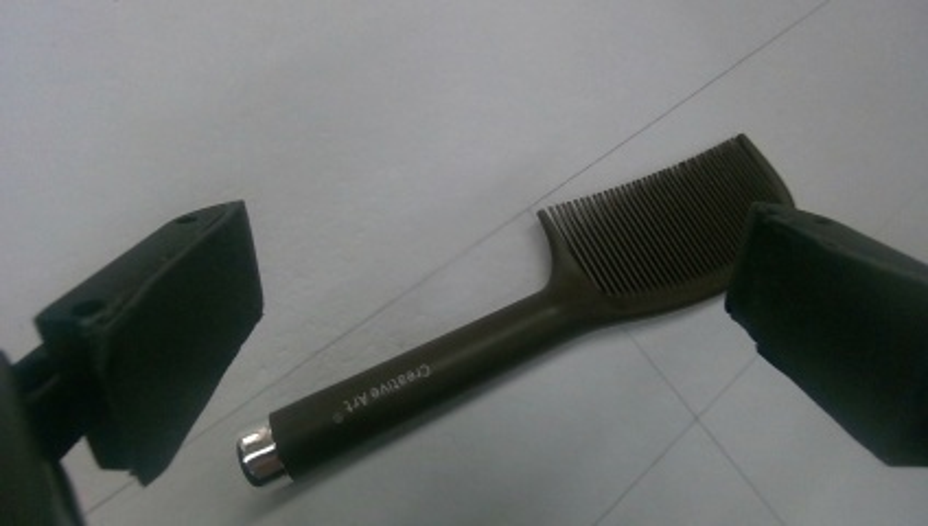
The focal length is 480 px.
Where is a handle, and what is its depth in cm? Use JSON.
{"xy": [342, 415], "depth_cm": 12.7}
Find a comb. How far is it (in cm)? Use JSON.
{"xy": [642, 237], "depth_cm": 17.2}
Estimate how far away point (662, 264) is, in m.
0.17
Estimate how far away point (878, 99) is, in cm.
21.8
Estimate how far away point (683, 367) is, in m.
0.17
